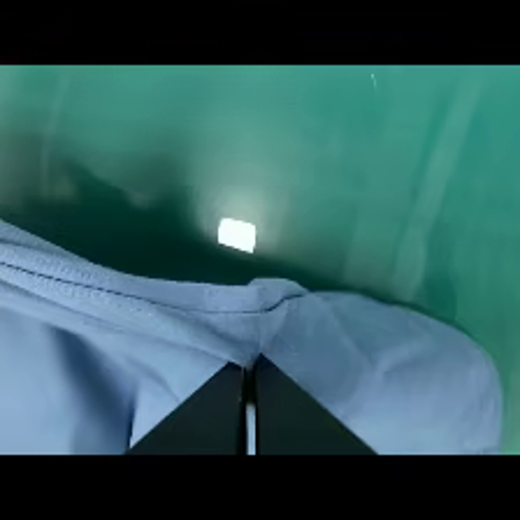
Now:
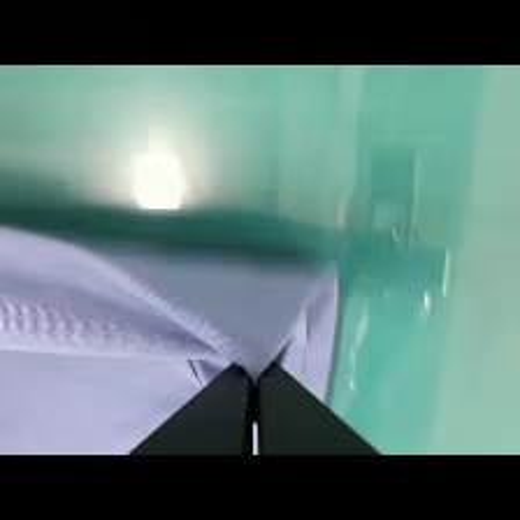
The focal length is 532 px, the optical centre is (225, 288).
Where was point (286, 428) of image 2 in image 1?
on the gripper
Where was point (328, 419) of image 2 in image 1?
on the gripper
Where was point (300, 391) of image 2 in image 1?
on the gripper
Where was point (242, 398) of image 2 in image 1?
on the gripper
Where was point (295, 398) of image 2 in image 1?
on the gripper
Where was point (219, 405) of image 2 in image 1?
on the gripper
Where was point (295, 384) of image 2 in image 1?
on the gripper
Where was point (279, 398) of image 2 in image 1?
on the gripper
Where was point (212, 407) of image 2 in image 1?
on the gripper
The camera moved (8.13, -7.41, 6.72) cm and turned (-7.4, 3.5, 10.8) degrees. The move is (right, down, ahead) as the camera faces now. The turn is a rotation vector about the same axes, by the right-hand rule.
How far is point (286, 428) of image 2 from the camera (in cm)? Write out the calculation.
Same point in image 1: it moves with the camera, so can't triangulate
Estimated depth ≈ 11.4 cm
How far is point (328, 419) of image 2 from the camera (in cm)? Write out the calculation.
Same point in image 1: it moves with the camera, so can't triangulate
Estimated depth ≈ 11.8 cm
